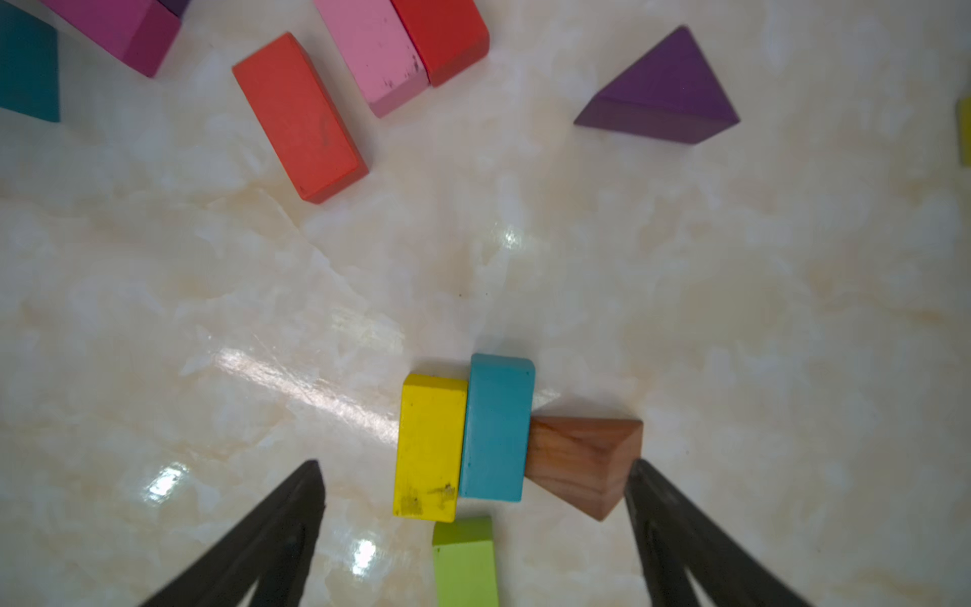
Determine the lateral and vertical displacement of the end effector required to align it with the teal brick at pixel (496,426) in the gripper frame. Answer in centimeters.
Right by 1.0 cm, down by 3.7 cm
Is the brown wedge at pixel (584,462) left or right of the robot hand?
Right
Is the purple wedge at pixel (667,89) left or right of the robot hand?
Right
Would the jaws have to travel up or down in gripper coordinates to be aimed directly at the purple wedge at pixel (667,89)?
Up
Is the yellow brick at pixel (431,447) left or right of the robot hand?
Left
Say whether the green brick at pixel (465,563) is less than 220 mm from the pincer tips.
Yes
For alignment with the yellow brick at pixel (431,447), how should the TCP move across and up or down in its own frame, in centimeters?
Left by 2.2 cm, down by 4.6 cm
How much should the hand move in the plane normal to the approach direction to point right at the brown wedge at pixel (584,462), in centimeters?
Right by 5.1 cm, down by 5.0 cm
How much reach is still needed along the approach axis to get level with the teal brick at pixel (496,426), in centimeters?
Around 5.4 cm
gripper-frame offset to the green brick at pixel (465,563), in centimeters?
Left by 0.5 cm, down by 9.7 cm, forward by 3.0 cm
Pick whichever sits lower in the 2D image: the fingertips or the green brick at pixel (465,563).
The green brick at pixel (465,563)
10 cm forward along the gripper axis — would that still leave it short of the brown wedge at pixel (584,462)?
No
